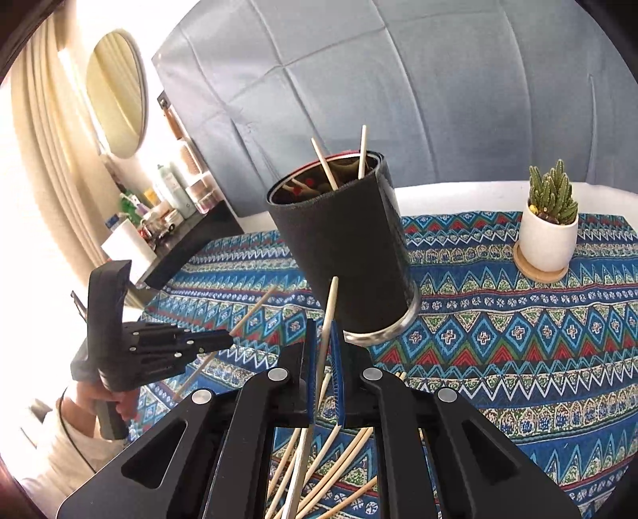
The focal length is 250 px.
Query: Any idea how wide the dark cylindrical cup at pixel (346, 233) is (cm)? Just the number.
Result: 9.4
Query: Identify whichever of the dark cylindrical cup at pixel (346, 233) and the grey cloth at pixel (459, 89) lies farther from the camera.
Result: grey cloth
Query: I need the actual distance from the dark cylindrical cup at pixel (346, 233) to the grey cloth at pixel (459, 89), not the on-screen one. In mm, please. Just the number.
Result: 346
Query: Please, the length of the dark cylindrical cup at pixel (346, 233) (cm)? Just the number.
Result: 18.6
